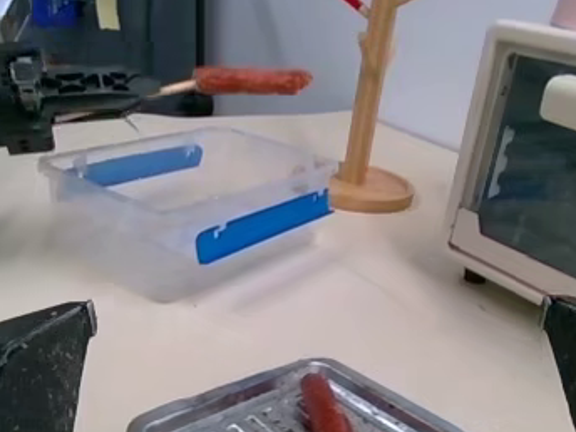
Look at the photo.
Q: I want to know how far the point at (218, 144) is from the point at (159, 422).
[1] 13.7 cm
[2] 21.9 cm
[3] 34.9 cm
A: 3
Q: Which has the lower depth value, the point at (9, 429) or the point at (218, 144)?
[1] the point at (9, 429)
[2] the point at (218, 144)
A: 1
Q: How far off is the point at (494, 238) from whoever took this picture?
[1] 75.2 cm
[2] 122.6 cm
[3] 46.1 cm
A: 3
Q: Compared with the point at (159, 422), is the point at (521, 288) closer to the camera?
[1] No
[2] Yes
A: 1
Q: how far away is the point at (566, 273) from the camera in this shot
[1] 42.6 cm
[2] 24.5 cm
A: 1
Q: Quick one: depth of the point at (17, 231)?
[1] 47.8 cm
[2] 33.0 cm
[3] 15.7 cm
[4] 22.7 cm
A: 1
